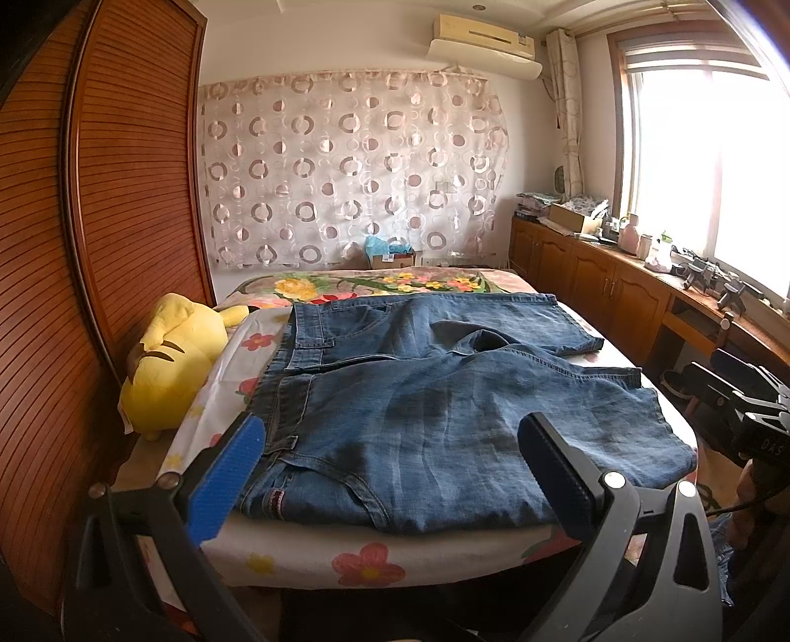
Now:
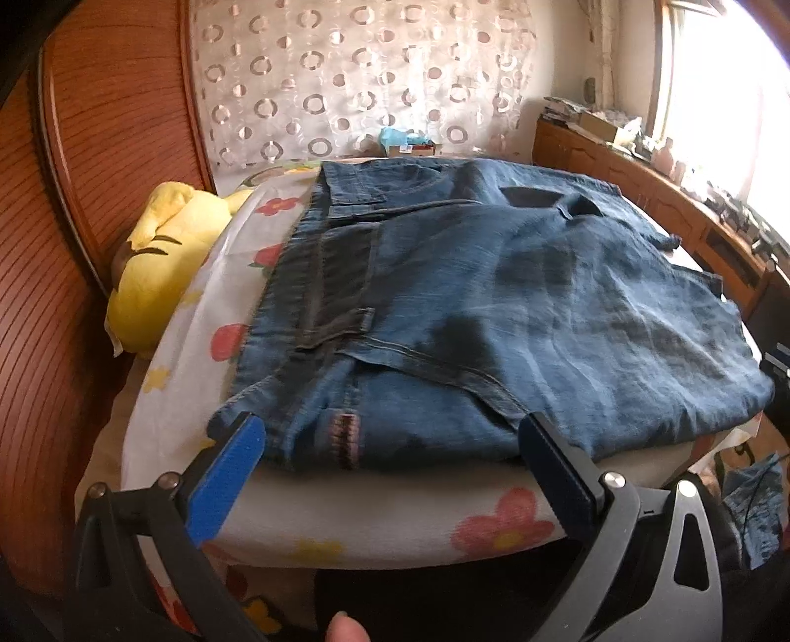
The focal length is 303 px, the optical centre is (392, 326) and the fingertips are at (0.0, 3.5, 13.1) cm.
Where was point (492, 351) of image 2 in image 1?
[366, 464]
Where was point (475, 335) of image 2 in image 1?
[360, 453]
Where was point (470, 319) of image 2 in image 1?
[360, 443]
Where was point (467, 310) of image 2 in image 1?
[361, 437]
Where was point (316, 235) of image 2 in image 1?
[279, 376]
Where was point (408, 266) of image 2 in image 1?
[321, 412]
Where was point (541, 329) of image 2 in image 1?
[412, 448]
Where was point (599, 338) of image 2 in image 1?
[467, 452]
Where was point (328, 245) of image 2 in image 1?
[283, 390]
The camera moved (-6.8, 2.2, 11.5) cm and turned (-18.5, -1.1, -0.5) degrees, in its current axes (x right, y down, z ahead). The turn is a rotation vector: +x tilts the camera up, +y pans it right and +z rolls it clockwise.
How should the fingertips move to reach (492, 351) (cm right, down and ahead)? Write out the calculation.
In image 1: (366, 464)
Lens distortion: small
Without the rotation = (366, 464) rotated by (18.5, 1.1, 0.5) degrees = (373, 357)
Shift in x = 373 - 492 = -119 px
Pixels from centre = 373 - 392 = -19 px
Depth = (focal length * move right - pixels from centre * move ahead) / shift = (303 * (-6.8) - (-19) * 11.5) / (-119) = (-2060.4 - (-218.5)) / (-119) = -1841.9 / (-119) = 15.5 cm
Right of the camera: about 5.3 cm
Down from the camera: about 1.3 cm
From the fingertips = (right, down, depth) - fingertips = (5.3, 1.3, 15.5) - (0.0, 3.5, 13.1) = (5.3, -2.2, 2.4) cm
Between the fingers? no
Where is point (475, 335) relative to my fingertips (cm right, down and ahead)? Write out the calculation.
In image 1: (360, 453)
Lens distortion: small
Without the rotation = (360, 453) rotated by (18.5, 1.1, 0.5) degrees = (367, 348)
Shift in x = 367 - 475 = -108 px
Pixels from centre = 367 - 392 = -25 px
Depth = (focal length * move right - pixels from centre * move ahead) / shift = (303 * (-6.8) - (-25) * 11.5) / (-108) = (-2060.4 - (-287.5)) / (-108) = -1772.9 / (-108) = 16.4 cm
Right of the camera = (x - centre x) * depth / focal length = (475 - 392) * 16.4 / 303 = 4.5 cm
Down from the camera = (y - centre y) * depth / focal length = (335 - 326) * 16.4 / 303 = 0.5 cm
From the fingertips = (right, down, depth) - fingertips = (4.5, 0.5, 16.4) - (0.0, 3.5, 13.1) = (4.5, -3.0, 3.3) cm
Between the fingers? no
